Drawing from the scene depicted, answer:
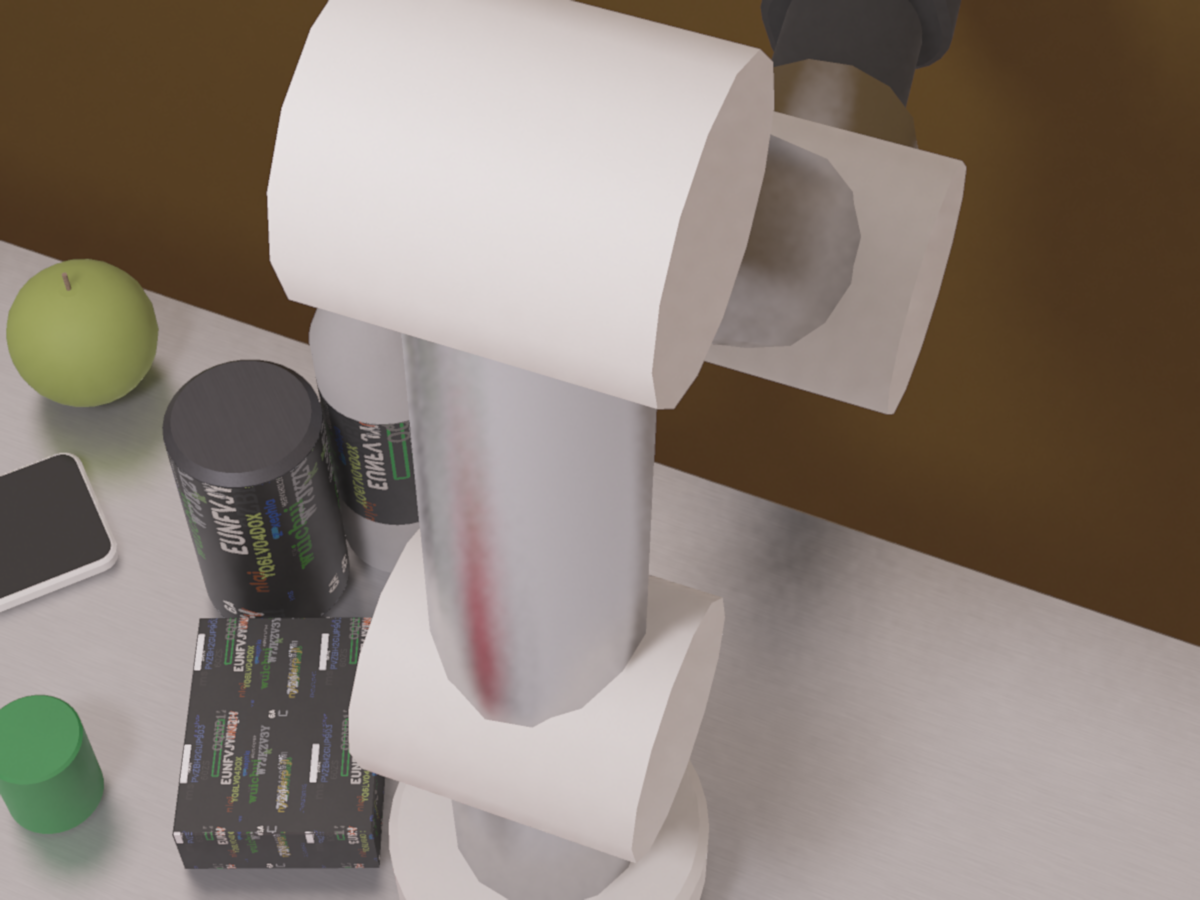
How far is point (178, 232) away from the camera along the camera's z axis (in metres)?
1.64

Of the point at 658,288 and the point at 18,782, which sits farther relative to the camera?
the point at 18,782

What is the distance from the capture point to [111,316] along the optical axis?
1008mm

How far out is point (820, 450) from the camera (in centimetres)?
152.5

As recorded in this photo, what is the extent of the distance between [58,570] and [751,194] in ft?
1.60

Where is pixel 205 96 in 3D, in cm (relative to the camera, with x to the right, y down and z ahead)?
(-27.2, -24.4, 149.6)

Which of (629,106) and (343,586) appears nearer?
(629,106)

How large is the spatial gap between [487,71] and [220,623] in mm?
449

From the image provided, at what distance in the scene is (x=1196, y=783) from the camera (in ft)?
3.05

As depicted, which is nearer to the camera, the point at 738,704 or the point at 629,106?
the point at 629,106

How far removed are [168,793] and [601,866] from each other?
8.04 inches

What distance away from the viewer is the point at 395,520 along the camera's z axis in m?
0.96

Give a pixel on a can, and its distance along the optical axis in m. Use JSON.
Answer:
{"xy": [258, 490], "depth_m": 0.883}

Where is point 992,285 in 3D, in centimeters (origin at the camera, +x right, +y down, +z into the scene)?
(23.9, -10.0, 132.4)

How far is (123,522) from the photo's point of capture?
1.01m

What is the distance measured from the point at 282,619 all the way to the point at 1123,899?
0.37m

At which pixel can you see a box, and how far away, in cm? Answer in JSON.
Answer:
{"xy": [275, 749], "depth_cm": 90.3}

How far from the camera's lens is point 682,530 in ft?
3.30

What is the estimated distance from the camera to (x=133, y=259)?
1695mm
